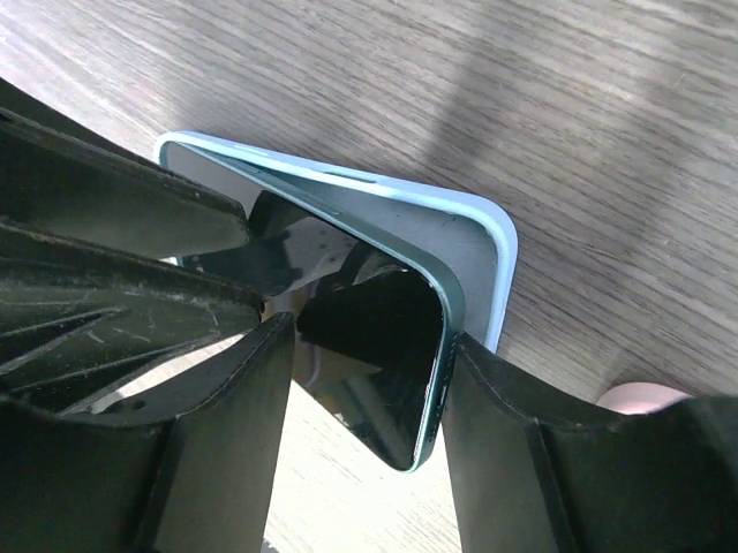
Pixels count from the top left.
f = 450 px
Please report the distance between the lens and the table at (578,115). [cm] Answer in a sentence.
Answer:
Measured from the camera, the table at (578,115) is 11 centimeters away.
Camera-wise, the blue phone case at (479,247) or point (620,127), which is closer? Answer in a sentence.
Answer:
Out of the blue phone case at (479,247) and point (620,127), closest to the camera is point (620,127).
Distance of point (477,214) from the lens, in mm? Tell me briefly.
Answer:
Point (477,214) appears at a camera distance of 123 millimeters.
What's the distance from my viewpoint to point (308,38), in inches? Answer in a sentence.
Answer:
Seen from the camera, point (308,38) lies at a depth of 5 inches.
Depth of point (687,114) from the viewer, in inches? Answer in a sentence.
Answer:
Seen from the camera, point (687,114) lies at a depth of 4 inches.
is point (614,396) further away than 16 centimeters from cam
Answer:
no
